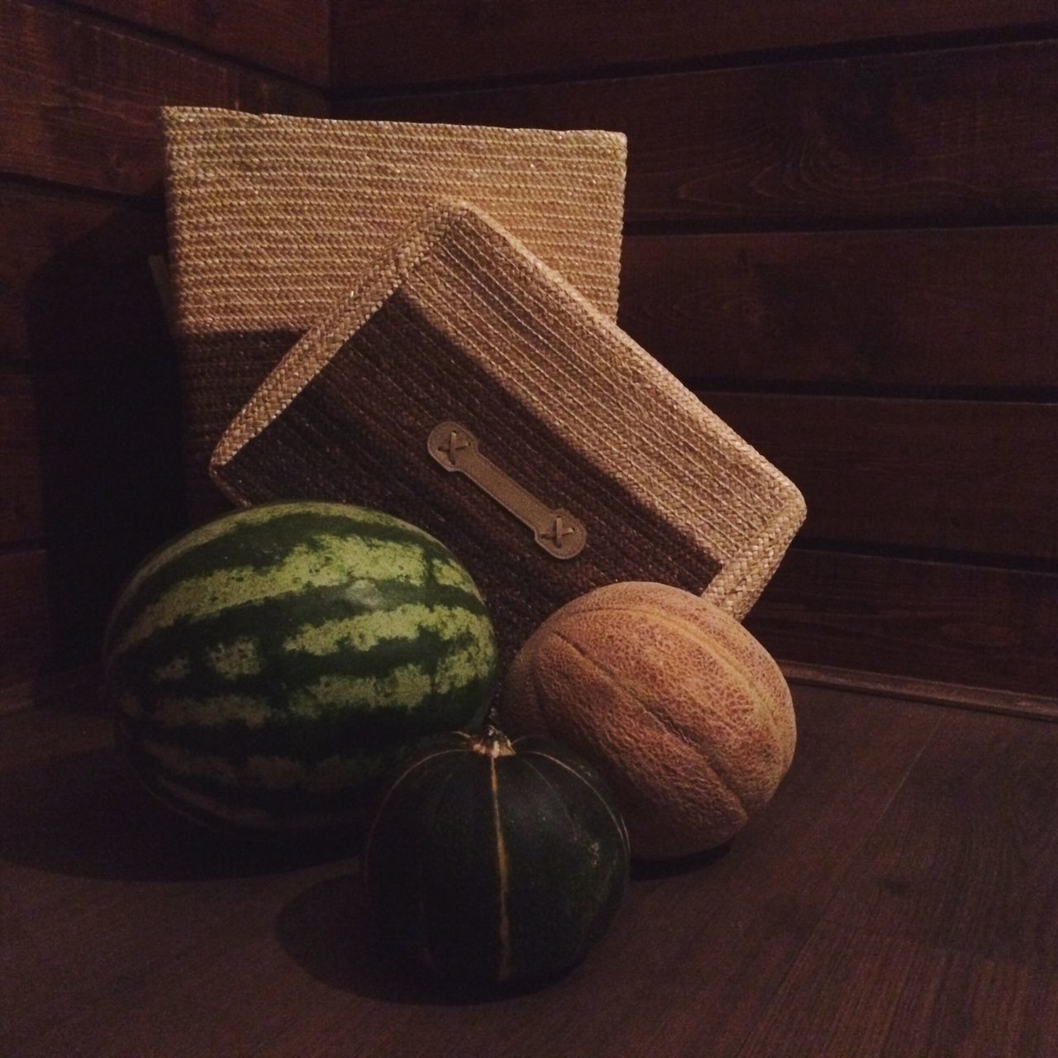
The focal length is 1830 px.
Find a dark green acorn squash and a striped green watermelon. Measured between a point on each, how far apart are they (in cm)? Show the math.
Dark green acorn squash: pixel (495, 860), depth ≈ 92.4 cm
Striped green watermelon: pixel (292, 664), depth ≈ 101.0 cm
Difference in the image plane ≈ 14.6 cm
Depth difference = 101.0 - 92.4 = 8.6 cm
Distance = sqrt(difference in the image plane^2 + depth difference^2) = sqrt(14.6^2 + 8.6^2) = 16.9 cm
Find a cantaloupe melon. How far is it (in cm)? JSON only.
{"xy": [658, 711], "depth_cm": 103.1}
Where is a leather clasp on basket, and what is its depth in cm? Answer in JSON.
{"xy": [507, 491], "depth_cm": 125.5}
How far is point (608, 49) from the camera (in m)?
1.508
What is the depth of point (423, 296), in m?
1.252
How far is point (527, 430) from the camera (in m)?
1.259
